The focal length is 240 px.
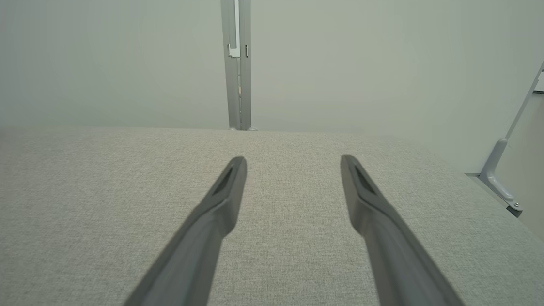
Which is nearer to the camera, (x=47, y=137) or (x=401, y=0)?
(x=47, y=137)

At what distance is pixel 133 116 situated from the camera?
79.4cm

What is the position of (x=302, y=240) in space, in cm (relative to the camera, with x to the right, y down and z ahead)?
(3.2, 9.4, 25.9)

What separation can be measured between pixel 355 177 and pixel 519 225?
0.376 metres

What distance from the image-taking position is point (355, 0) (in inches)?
24.65

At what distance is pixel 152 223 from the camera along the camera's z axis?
0.877 feet

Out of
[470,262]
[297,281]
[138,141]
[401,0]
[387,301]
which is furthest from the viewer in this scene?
[401,0]

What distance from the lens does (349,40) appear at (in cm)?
67.8

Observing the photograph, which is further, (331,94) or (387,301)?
(331,94)

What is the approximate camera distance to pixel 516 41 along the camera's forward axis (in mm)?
671

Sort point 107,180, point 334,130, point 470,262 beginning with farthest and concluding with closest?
1. point 334,130
2. point 107,180
3. point 470,262

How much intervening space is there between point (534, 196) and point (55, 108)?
1.833 m

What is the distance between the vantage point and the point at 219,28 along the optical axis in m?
0.661

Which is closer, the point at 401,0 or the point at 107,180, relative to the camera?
the point at 107,180

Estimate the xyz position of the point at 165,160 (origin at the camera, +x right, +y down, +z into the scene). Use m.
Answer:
(-0.163, 0.011, 0.374)

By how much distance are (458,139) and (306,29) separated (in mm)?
701

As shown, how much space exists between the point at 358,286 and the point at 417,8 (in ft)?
2.483

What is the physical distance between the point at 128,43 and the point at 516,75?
4.069 ft

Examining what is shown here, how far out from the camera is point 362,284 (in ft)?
0.727

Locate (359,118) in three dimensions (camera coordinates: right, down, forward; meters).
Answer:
(0.301, -0.120, 0.805)

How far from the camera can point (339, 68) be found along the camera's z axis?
0.719m

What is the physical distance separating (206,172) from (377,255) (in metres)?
0.306

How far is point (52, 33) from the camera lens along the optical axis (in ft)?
2.168
